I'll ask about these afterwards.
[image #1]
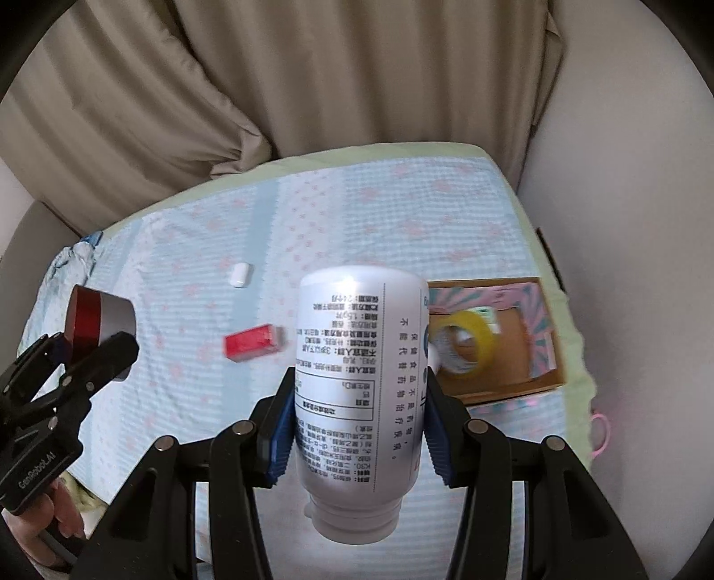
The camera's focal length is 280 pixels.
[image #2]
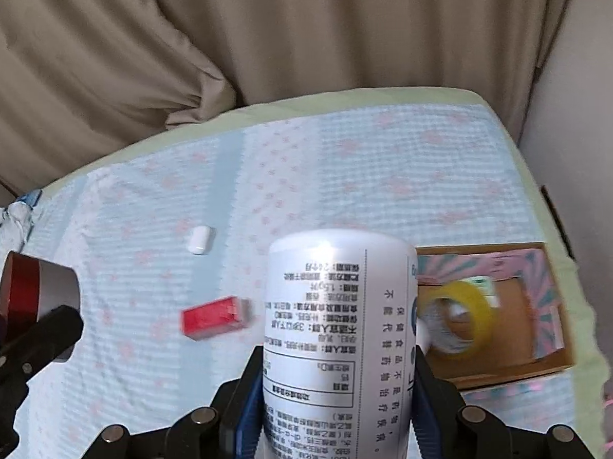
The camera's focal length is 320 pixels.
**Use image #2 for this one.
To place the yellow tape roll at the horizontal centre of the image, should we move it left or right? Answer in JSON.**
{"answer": "left"}

